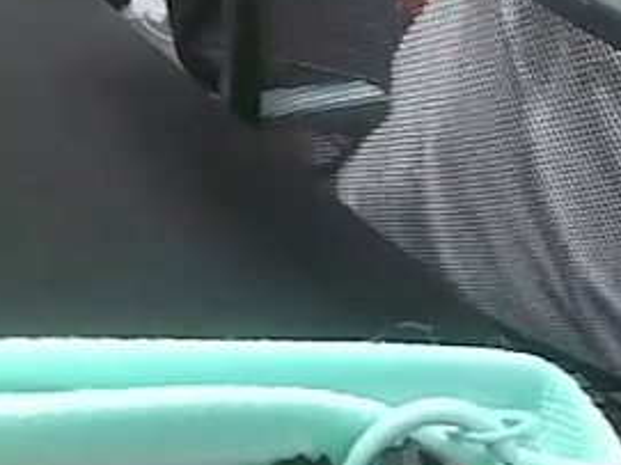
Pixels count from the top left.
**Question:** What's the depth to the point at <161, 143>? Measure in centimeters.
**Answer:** 56.6 centimeters, roughly.

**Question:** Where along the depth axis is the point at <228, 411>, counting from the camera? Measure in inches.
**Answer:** 5.2 inches or so.

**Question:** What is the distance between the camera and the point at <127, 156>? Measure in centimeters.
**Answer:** Approximately 54.4 centimeters.

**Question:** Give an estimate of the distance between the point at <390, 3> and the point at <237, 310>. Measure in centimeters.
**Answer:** I get 24.4 centimeters.

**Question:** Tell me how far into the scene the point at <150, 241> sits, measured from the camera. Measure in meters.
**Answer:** It's about 0.493 meters away.

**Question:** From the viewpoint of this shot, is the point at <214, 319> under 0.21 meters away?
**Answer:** No.

